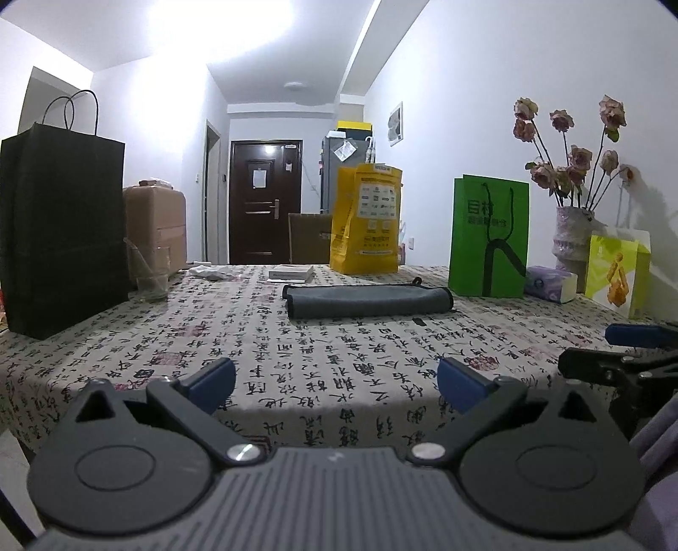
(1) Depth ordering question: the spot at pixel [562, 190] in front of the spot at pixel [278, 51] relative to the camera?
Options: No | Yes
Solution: Yes
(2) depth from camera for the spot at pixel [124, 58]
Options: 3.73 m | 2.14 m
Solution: 2.14 m
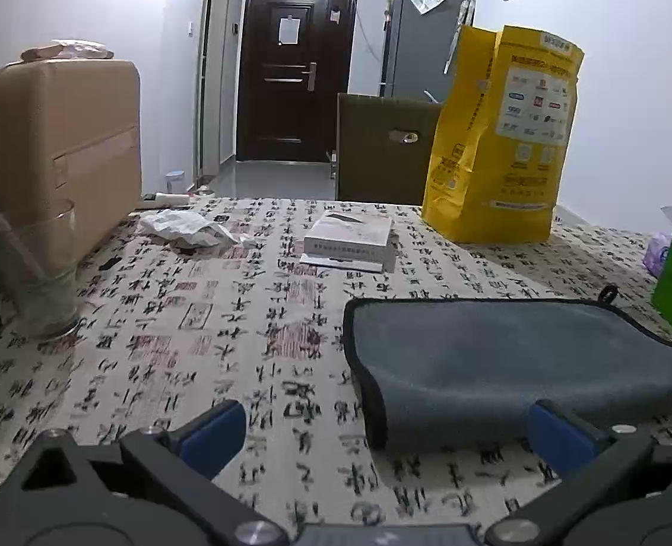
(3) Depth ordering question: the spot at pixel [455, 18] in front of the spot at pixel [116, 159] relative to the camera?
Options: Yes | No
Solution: No
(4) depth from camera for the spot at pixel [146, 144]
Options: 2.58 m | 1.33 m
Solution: 2.58 m
